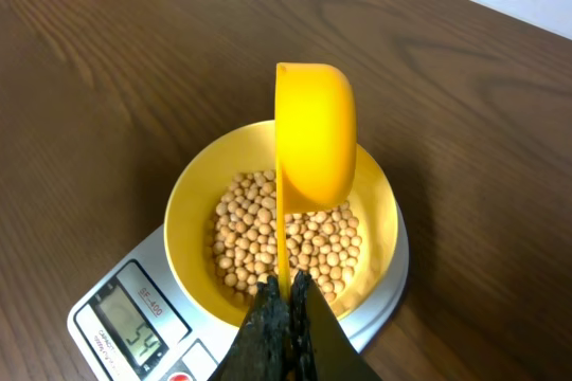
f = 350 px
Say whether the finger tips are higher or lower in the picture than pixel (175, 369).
The finger tips are higher in the picture.

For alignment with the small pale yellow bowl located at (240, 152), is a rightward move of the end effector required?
no

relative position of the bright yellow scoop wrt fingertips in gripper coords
1.3 centimeters right, 4.2 centimeters up and 4.1 centimeters forward in the hand's frame.

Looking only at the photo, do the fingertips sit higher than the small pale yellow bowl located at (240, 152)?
No.

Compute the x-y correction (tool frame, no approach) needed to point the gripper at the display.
Jog 8.8 centimeters left and 10.4 centimeters down.

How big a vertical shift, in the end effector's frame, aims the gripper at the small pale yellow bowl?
Roughly 0.4 centimeters up.

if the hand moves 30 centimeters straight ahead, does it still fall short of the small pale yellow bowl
no

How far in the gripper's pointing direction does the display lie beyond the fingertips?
About 8.4 centimeters, forward only.

